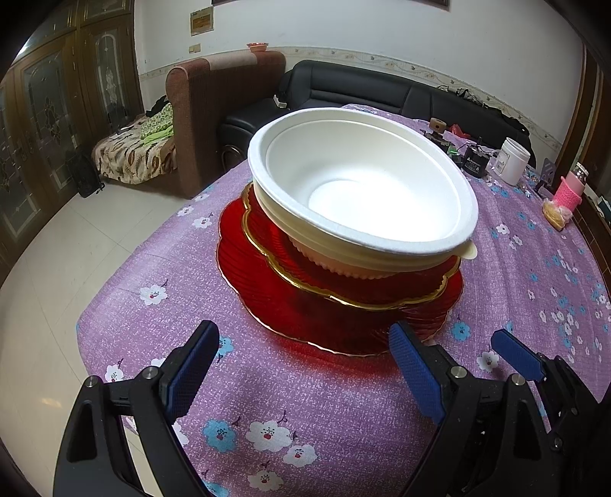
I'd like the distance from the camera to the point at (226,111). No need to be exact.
Its depth is about 116 centimeters.
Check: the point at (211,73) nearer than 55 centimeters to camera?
no
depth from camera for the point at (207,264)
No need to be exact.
Roughly 20 centimeters.
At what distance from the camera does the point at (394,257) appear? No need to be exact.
I'd say 9 centimeters.
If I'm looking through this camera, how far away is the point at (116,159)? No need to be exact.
Close to 138 centimeters.
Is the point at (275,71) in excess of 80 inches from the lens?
no
